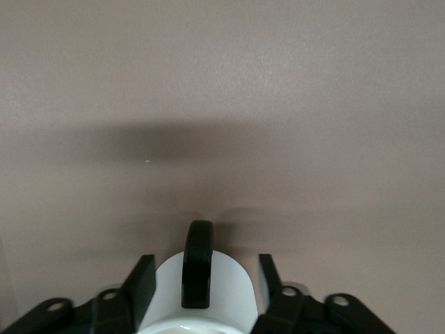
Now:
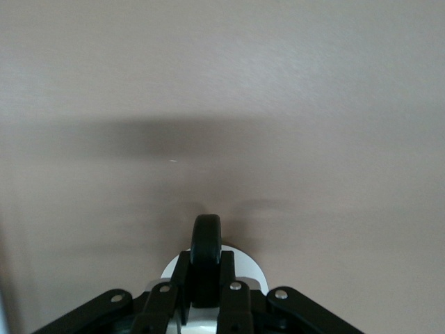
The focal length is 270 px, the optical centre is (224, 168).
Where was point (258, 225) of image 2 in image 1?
[250, 228]
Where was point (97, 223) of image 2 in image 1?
[85, 229]
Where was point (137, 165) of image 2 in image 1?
[124, 170]
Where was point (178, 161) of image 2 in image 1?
[165, 164]
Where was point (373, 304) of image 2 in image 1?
hidden
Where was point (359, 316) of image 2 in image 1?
hidden
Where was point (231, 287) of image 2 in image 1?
on the gripper
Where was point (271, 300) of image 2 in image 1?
on the gripper
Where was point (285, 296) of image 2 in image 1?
on the gripper
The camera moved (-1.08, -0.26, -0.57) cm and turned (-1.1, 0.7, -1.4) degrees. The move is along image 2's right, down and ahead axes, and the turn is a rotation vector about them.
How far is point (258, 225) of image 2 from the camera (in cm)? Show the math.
In image 1: (250, 228)
Lens distortion: small
With the camera's turn undone = (250, 228) rotated by (1.1, -0.7, 1.4) degrees = (245, 223)
Disparity in x = 245 − 258 = -13 px
Pixels from centre = 245 − 224 = 21 px
Depth = (focal length × move right − pixels from centre × move ahead) ÷ disparity = (270 × (-1.08) − 21 × (-0.57)) ÷ (-13) = (-291.6 − (-11.97)) ÷ (-13) = -279.63 ÷ (-13) = 21.5 cm
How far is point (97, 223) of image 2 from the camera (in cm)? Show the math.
In image 1: (85, 229)
Lens distortion: small
With the camera's turn undone = (85, 229) rotated by (1.1, -0.7, 1.4) degrees = (80, 220)
Disparity in x = 80 − 97 = -17 px
Pixels from centre = 80 − 224 = -144 px
Depth = (focal length × move right − pixels from centre × move ahead) ÷ disparity = (270 × (-1.08) − (-144) × (-0.57)) ÷ (-17) = (-291.6 − 82.08) ÷ (-17) = -373.68 ÷ (-17) = 22.0 cm
